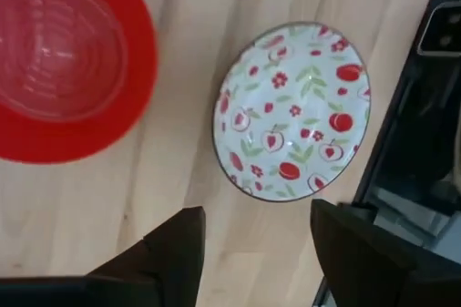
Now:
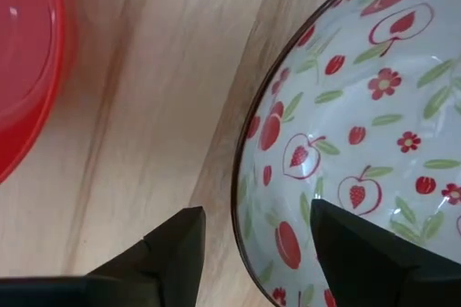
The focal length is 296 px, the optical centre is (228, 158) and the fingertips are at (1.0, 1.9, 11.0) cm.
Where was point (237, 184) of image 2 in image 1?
[213, 130]
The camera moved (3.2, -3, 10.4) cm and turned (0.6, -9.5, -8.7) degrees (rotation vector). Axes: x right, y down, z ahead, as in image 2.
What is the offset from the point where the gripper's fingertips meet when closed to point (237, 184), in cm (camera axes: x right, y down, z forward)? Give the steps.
In image 1: (213, 130)
Lens distortion: small
Corrected for the turn = (213, 130) rotated by (-0.6, 9.5, 8.7) degrees = (266, 135)
Parallax in y = 135 - 184 = -49 px
Pixels from centre = 135 - 158 = -23 px
Depth = (focal length * move down - pixels from centre * move ahead) / parallax = (296 * (-3) - (-23) * 10.4) / (-49) = (-888 - (-239.2)) / (-49) = -648.8 / (-49) = 13.2 cm
Right of the camera = (x - centre x) * depth / focal length = (237 - 228) * 13.2 / 296 = 0.4 cm
Down from the camera = (y - centre y) * depth / focal length = (184 - 158) * 13.2 / 296 = 1.2 cm
Offset = (right, down, depth) - fingertips = (0.4, 1.2, 13.2) - (1.0, 1.9, 11.0) = (-0.6, -0.7, 2.2) cm
Would closing now pinch that exact spot? no
